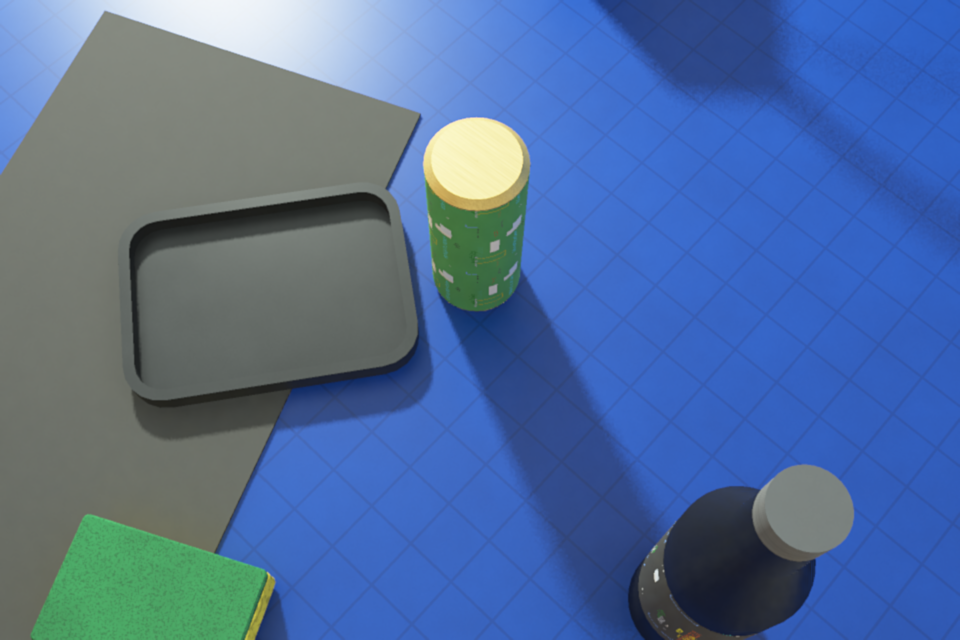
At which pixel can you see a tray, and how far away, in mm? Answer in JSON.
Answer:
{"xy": [265, 295], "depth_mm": 631}

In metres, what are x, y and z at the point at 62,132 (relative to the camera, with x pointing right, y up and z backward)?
(-0.268, 0.120, -0.677)

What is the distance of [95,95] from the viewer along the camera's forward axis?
688 millimetres

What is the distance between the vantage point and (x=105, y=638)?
20.92 inches

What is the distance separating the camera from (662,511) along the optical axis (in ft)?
1.93

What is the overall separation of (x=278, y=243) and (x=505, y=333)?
0.15m

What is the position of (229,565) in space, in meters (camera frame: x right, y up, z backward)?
(-0.130, -0.127, -0.546)

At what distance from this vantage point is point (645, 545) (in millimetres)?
581

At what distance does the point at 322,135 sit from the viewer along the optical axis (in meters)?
0.68

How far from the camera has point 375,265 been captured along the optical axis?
639 millimetres

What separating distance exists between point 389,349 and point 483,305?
61 mm

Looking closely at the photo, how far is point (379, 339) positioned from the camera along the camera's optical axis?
621mm

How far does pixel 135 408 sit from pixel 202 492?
0.07 meters

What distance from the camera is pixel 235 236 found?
646mm

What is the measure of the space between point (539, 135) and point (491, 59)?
67 millimetres

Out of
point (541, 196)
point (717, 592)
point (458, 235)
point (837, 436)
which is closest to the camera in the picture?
point (717, 592)

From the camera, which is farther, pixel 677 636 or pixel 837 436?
pixel 837 436

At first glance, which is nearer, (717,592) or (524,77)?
(717,592)
